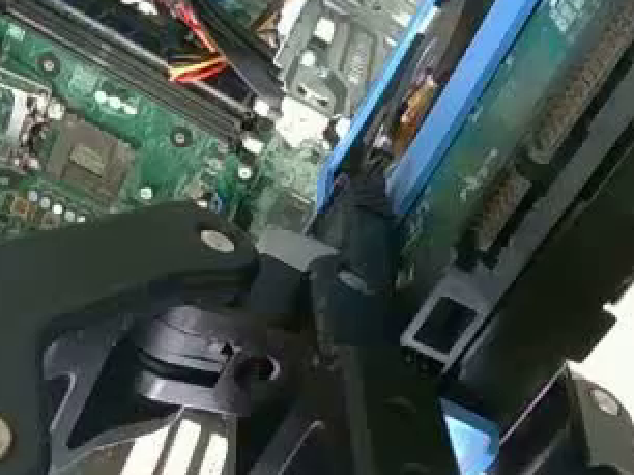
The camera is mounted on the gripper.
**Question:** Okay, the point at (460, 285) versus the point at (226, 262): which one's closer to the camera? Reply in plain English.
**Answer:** It's the point at (226, 262).

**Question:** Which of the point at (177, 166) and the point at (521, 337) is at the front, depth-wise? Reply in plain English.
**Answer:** That would be the point at (521, 337).

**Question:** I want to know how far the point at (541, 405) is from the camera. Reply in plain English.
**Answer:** I'd estimate 12.3 centimeters.

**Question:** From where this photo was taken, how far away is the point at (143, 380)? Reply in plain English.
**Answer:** About 11.3 centimeters from the camera.

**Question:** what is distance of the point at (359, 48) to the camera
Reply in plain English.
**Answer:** Maybe 28.6 centimeters.

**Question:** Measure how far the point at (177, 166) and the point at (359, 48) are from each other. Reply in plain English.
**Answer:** Just about 19.9 centimeters.

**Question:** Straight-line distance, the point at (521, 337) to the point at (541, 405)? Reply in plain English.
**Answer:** I'd say 1.3 centimeters.

